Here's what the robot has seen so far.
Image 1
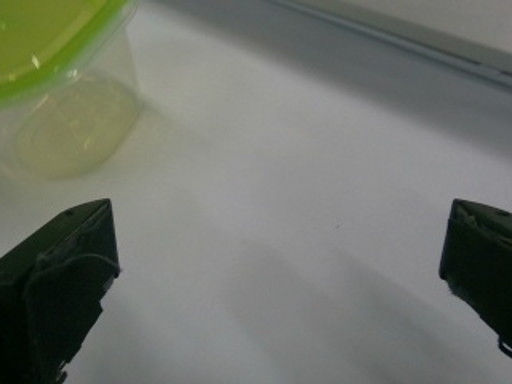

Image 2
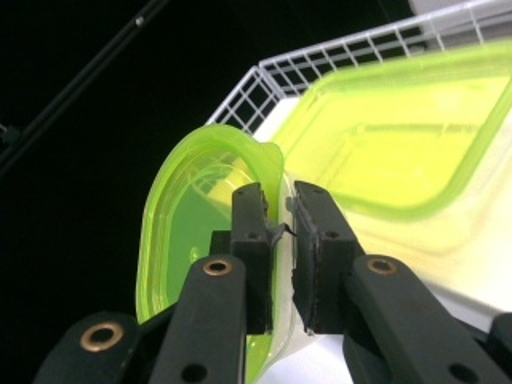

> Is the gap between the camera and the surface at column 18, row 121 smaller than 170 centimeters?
yep
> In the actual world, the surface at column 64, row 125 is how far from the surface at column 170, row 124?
33.5 centimeters
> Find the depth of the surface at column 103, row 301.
120.7 centimeters
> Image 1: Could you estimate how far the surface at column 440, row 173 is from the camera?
14.7 centimeters
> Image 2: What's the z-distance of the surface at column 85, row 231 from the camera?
113.2 centimeters
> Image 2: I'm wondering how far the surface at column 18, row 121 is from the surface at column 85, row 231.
38.8 centimeters
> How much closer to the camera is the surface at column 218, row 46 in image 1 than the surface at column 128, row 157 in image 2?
95.4 centimeters
